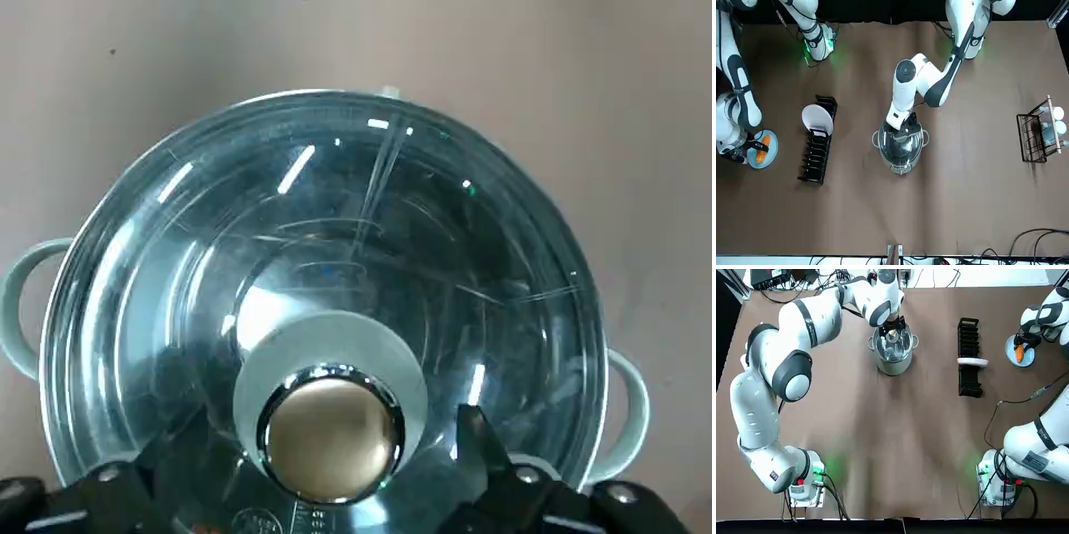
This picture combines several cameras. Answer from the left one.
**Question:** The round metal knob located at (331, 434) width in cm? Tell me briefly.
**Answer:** 3.8 centimeters or so.

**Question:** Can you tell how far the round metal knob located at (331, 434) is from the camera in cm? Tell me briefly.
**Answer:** It's 12.6 centimeters away.

